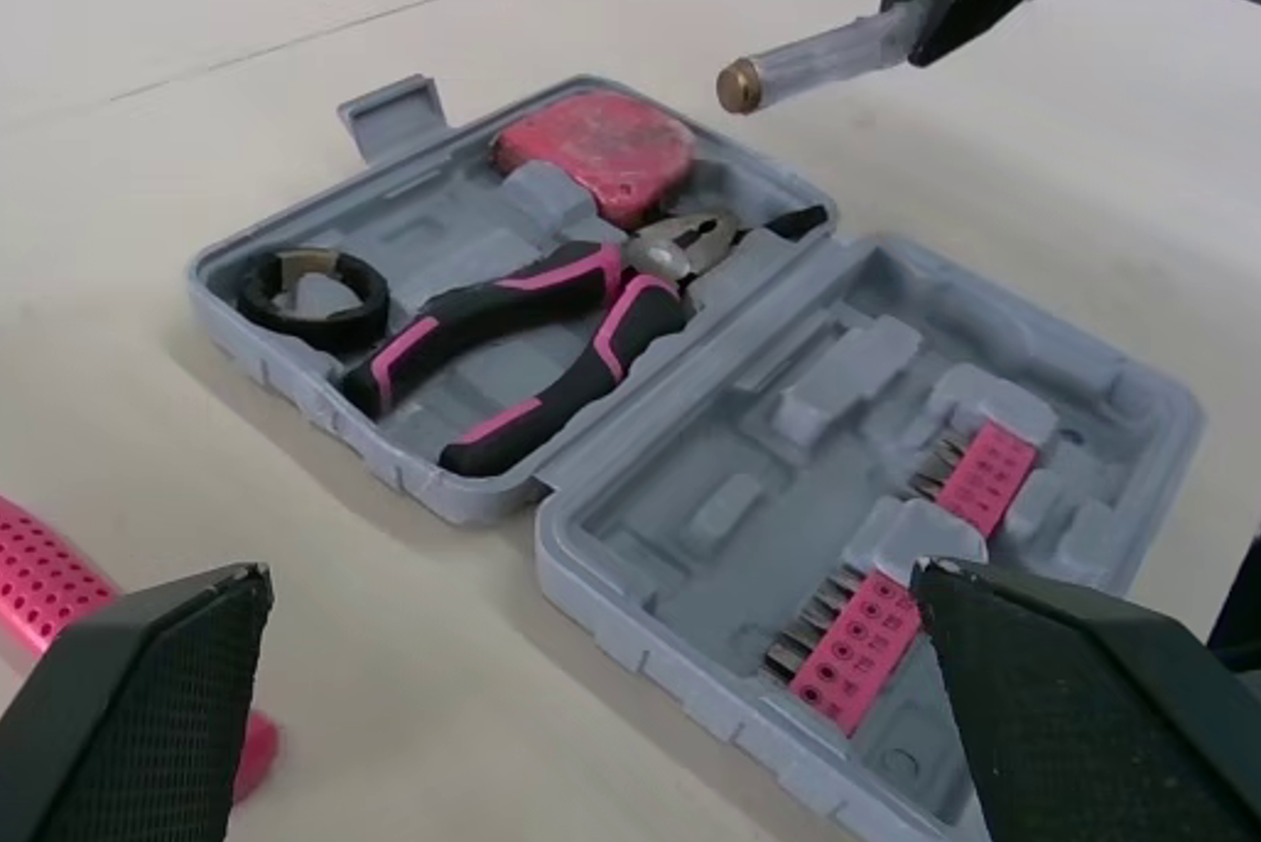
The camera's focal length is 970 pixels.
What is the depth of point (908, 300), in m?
0.319
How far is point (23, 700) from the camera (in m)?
0.068
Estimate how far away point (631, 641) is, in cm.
21.4
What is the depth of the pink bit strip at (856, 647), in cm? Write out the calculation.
Real span: about 1.6 cm
Opposite edges: (831, 629), (891, 672)
Span in the image = sqrt((891 - 831)^2 + (672 - 629)^2) = 74 px
Distance = focal length * real span / span in the image = 970 * 1.6 / 74 = 21.0 cm
